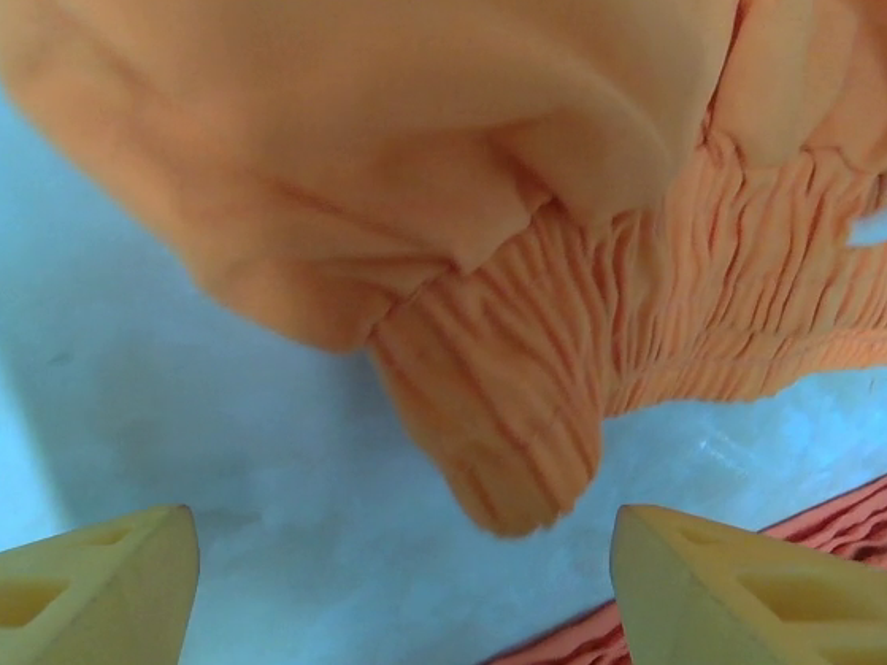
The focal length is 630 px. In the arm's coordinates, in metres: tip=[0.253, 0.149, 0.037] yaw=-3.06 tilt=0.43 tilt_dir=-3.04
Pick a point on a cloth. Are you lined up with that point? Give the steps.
Cloth: at (557, 159)
Going straight down, the gripper lands at: (335, 422)
Offset right in the image ~ 0.024 m
Offset up in the image ~ 0.053 m
Image right, in the arm's axes = (cos(yaw), sin(yaw)) = (cos(-3.06), sin(-3.06)) = (-0.997, -0.082)
Image up, in the arm's axes = (-sin(yaw), cos(yaw)) = (0.082, -0.997)
Move = offset right * image right + offset up * image up = 0.024 * (-0.997, -0.082) + 0.053 * (0.082, -0.997) = (-0.020, -0.055) m
New position = tip + move = (0.253, 0.149) + (-0.020, -0.055) = (0.233, 0.094) m
Distance to move = sqrt((-0.020)**2 + (-0.055)**2) = 0.059 m
Lined up (within 0.02 m)? 0.059 >= 0.02, so no
